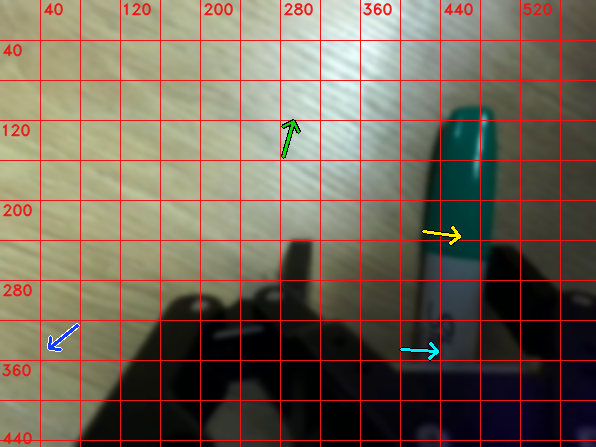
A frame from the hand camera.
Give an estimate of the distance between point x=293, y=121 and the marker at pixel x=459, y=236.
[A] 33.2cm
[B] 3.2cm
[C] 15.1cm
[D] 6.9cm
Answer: D
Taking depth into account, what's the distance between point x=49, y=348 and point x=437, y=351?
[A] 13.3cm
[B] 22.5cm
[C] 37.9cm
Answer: A
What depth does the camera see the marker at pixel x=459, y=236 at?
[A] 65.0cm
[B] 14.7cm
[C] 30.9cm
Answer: B
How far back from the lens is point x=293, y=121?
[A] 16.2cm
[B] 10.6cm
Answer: A
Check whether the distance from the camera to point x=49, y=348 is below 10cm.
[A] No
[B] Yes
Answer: A
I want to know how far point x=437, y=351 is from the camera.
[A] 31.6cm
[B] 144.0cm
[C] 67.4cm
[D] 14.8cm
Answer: D
